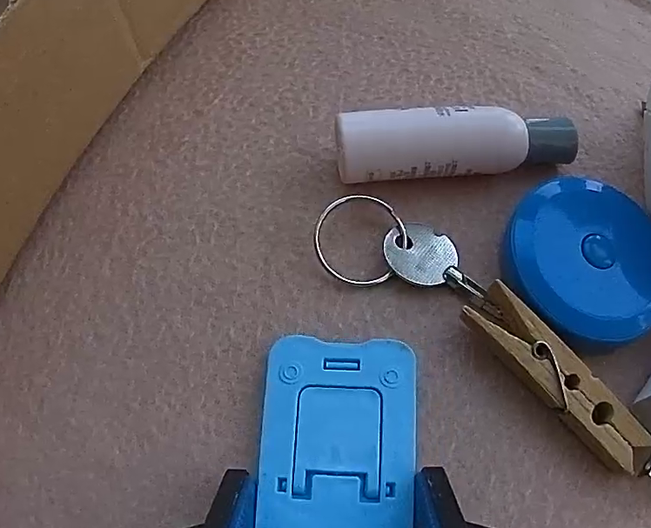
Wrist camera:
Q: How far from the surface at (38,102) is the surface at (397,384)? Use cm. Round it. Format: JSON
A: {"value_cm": 12}
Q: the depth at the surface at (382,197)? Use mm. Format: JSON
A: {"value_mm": 153}
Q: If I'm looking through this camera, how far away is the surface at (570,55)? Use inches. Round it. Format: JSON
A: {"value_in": 7}
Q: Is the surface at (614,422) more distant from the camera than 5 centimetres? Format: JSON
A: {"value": true}
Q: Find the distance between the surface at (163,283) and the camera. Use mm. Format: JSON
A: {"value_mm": 145}
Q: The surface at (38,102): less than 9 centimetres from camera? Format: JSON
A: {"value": false}
